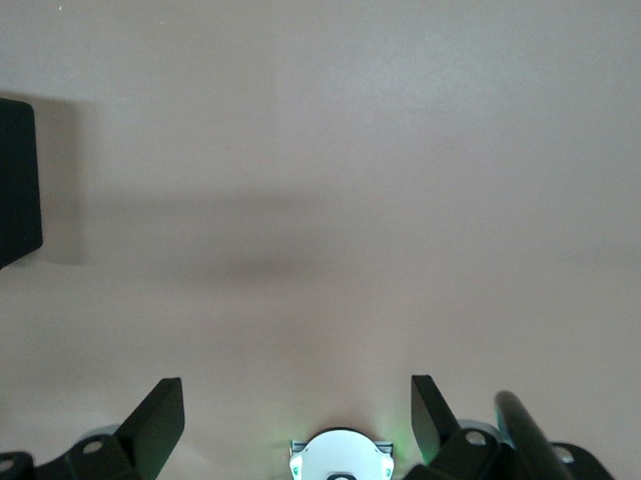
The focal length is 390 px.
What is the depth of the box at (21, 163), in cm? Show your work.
True size ≈ 22.5 cm
Opposite edges: (21, 101), (21, 257)
Size in the image = 257 − 101 = 156 px
Depth = focal length × true size ÷ size in the image = 390 × 22.5 ÷ 156 = 56.2 cm
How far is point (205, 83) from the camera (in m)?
0.547
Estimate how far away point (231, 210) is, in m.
0.597
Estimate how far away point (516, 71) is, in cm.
52.7
